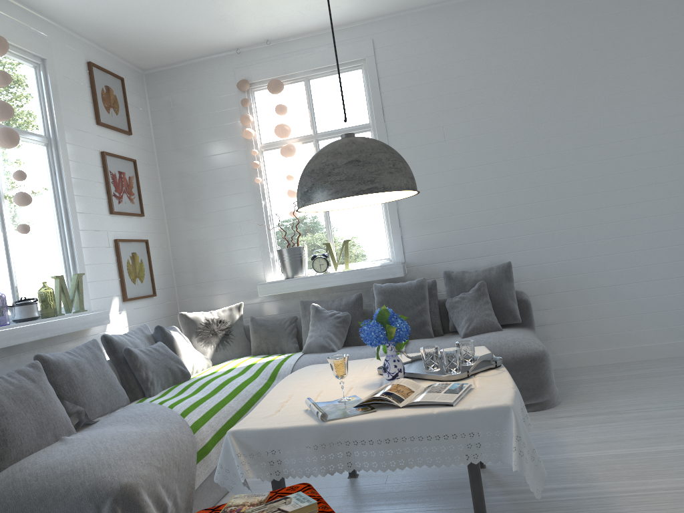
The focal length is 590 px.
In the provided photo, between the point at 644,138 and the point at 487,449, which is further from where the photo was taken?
the point at 644,138

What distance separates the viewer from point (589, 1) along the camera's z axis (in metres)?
5.55

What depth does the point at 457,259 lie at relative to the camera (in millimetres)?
5869

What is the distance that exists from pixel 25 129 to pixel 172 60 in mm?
2092

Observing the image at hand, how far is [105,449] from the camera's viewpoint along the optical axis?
3049mm

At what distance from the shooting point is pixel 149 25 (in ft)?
17.5

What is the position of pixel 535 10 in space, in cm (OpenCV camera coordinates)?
(184, -245, 564)

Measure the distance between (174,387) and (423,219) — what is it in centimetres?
288

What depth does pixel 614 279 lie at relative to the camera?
18.3ft

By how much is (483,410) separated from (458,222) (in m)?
3.88

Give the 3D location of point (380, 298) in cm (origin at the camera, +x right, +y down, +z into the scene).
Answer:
(35, 29, 542)

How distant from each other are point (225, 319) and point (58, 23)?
2.98 metres

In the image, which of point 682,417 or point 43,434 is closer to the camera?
point 43,434

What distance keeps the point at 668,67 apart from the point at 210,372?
4961mm

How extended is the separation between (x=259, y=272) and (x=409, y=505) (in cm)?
361

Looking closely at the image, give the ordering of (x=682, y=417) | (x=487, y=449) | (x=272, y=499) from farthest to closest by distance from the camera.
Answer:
1. (x=682, y=417)
2. (x=487, y=449)
3. (x=272, y=499)

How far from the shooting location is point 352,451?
7.31 feet

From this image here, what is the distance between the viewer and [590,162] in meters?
5.60

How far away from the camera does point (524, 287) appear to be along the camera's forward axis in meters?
5.75

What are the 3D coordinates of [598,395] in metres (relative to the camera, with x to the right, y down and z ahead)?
(1.99, 0.99, 4.58)

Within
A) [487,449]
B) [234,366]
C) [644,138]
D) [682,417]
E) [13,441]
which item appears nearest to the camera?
[487,449]

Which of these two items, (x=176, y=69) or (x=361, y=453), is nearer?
(x=361, y=453)

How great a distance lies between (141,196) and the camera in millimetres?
6045
